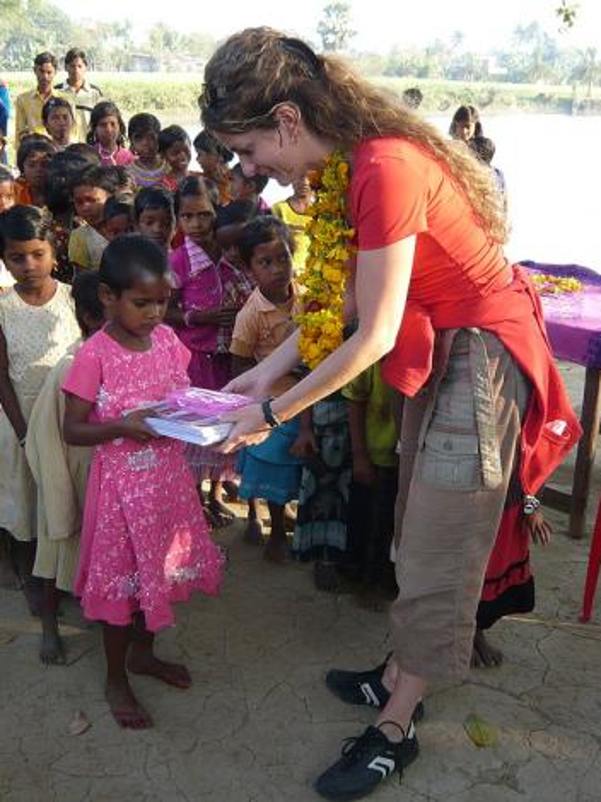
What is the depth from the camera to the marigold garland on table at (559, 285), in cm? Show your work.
Opposite edges: (531, 280), (582, 286)
True span across the line of sight ≈ 27.8 cm
Span in the image = √((582 - 531)² + (286 - 280)²) = 51 px
Focal length ≈ 800 px
Distance from the camera = focal length · true span / span in the image = 800 · 27.8 / 51 = 436.1 cm
